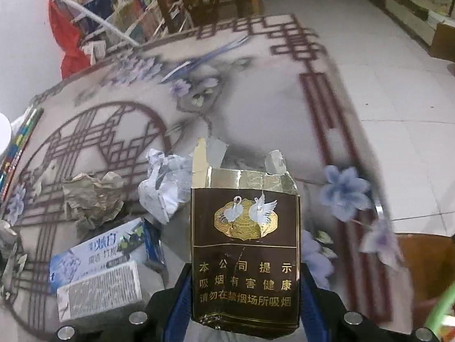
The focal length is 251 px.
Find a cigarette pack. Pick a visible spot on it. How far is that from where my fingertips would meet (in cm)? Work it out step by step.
Where the fingertips would meet: at (246, 278), depth ≈ 12.9 cm
Cigarette pack: at (245, 256), depth ≈ 10.5 cm
Forward = object depth - fingertip depth = 10.5 - 12.9 = -2.4 cm
Right of the fingertips ≈ -0.1 cm
Down from the fingertips ≈ -1.6 cm
Straight-line distance = √(forward² + right² + down²) = √((-2.4)² + (-0.1)² + (-1.6)²) = 2.9 cm
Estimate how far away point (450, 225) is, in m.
0.887
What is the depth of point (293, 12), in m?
1.948
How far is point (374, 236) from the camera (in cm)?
22.4
